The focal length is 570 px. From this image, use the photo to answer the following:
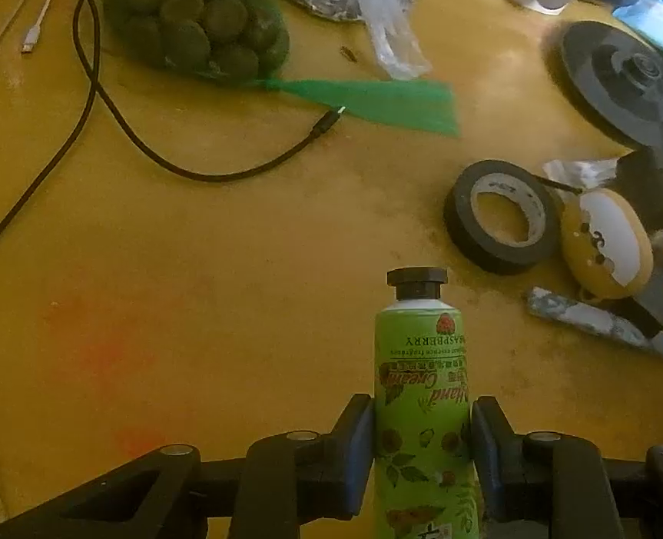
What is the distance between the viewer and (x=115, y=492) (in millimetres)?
83

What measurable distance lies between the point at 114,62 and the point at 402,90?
0.641ft

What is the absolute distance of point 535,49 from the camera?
438 millimetres

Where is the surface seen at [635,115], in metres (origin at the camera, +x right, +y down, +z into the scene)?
(0.246, -0.129, 0.409)

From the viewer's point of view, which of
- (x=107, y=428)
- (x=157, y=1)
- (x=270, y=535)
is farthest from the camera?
(x=157, y=1)

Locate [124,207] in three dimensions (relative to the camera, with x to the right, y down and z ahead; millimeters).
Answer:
(-116, -34, 302)

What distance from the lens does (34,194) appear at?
29.4 centimetres

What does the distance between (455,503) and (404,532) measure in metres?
0.014

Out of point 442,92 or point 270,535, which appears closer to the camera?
point 270,535

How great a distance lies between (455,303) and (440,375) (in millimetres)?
192

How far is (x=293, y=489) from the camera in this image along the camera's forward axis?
0.275ft

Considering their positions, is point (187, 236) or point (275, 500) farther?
point (187, 236)

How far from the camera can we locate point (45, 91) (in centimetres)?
32.3

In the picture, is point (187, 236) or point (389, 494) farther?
point (187, 236)

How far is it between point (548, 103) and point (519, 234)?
0.440 feet

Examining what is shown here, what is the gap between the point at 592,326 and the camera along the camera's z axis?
0.320 meters

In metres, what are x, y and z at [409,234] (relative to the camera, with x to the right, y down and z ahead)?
(0.045, -0.020, 0.332)

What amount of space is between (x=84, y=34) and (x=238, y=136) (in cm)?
14.3

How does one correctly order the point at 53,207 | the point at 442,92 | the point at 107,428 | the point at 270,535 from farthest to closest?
the point at 442,92
the point at 53,207
the point at 107,428
the point at 270,535

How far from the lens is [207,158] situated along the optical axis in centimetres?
32.6

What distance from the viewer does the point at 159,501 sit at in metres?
0.078

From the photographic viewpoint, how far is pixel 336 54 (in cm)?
38.3

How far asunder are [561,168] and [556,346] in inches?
5.05
